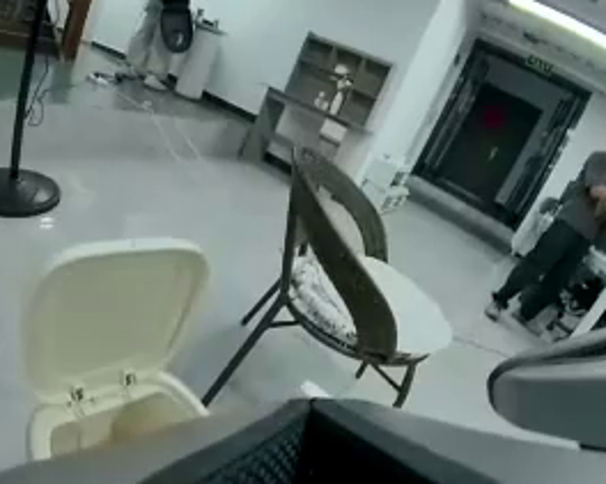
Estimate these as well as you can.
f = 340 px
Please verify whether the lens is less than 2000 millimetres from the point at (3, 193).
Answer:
yes
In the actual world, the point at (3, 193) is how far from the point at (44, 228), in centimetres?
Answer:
24.7 centimetres
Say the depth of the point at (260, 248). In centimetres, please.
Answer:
175.0 centimetres
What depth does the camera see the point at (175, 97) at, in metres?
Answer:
2.877 metres
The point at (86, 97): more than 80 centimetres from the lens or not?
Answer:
yes
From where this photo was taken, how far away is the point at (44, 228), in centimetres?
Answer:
114.7 centimetres
